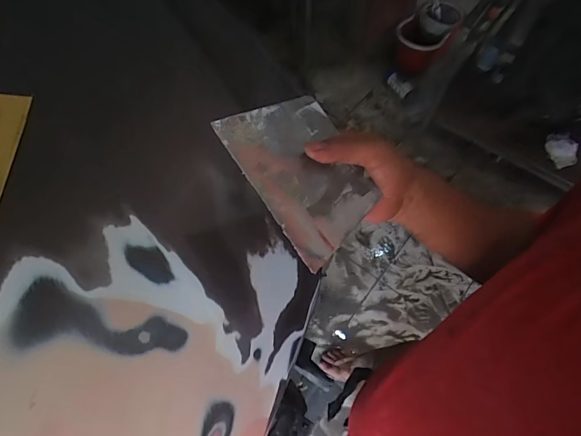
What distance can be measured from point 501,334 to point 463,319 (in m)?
0.061

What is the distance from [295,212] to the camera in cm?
31.7

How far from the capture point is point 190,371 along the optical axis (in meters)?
0.368

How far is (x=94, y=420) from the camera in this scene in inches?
13.06

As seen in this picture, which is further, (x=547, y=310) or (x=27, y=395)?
(x=27, y=395)

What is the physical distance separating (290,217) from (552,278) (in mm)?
189

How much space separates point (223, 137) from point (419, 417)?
27.8 centimetres

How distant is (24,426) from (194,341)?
5.73 inches

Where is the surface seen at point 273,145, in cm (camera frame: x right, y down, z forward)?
(-1.5, -6.2, 32.9)

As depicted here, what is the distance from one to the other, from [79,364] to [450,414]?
308mm

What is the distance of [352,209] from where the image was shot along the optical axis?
337 millimetres

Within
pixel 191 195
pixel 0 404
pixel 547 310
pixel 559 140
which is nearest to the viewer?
pixel 547 310

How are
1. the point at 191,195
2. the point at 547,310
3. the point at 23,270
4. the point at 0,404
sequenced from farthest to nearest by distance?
the point at 191,195, the point at 23,270, the point at 0,404, the point at 547,310

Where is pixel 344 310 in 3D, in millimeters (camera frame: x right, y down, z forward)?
(218, 370, 1554)

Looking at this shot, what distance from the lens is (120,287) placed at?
0.370 m

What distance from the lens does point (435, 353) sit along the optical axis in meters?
0.340

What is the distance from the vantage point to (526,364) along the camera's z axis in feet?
0.763

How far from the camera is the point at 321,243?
1.046 ft

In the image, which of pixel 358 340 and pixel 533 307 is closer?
pixel 533 307

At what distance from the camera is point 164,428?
350mm

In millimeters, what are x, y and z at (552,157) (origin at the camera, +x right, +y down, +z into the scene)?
(1263, -292, 1868)

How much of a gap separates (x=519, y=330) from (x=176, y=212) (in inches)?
12.67

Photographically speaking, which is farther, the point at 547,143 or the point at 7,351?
the point at 547,143
